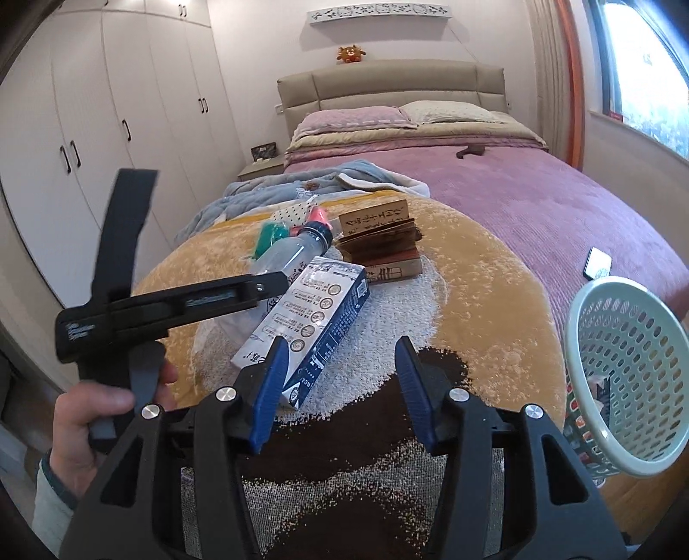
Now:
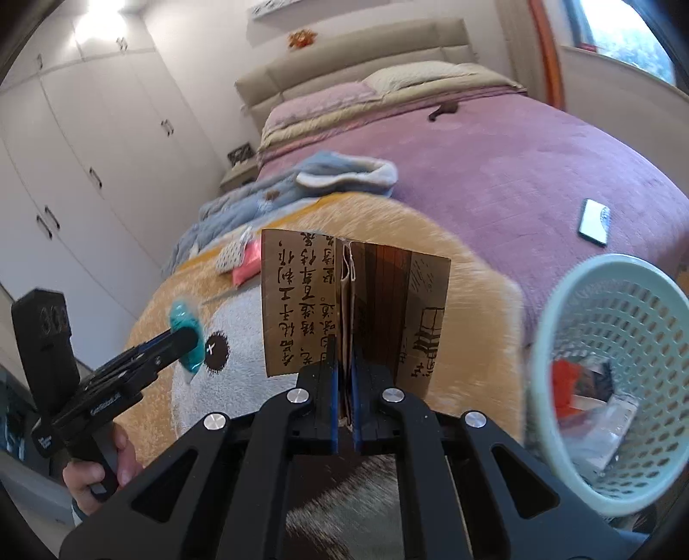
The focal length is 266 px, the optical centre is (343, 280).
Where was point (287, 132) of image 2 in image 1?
[320, 138]
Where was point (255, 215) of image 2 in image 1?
[294, 197]
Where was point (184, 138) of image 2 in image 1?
[215, 120]
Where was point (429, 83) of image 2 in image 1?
[462, 123]
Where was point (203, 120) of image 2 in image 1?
[236, 109]
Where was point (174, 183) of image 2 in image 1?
[196, 161]
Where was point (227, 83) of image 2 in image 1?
[269, 79]
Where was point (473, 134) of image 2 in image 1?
[497, 177]
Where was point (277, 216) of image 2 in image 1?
[329, 198]
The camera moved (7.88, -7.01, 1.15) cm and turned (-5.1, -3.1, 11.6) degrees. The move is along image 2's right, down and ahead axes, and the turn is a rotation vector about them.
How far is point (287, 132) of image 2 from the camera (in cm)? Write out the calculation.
In image 1: (320, 138)
Lens distortion: too large to triangulate
Depth by eye ≈ 131.3 cm
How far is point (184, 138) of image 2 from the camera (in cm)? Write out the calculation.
In image 1: (215, 120)
Lens distortion: too large to triangulate
Depth by eye ≈ 157.7 cm
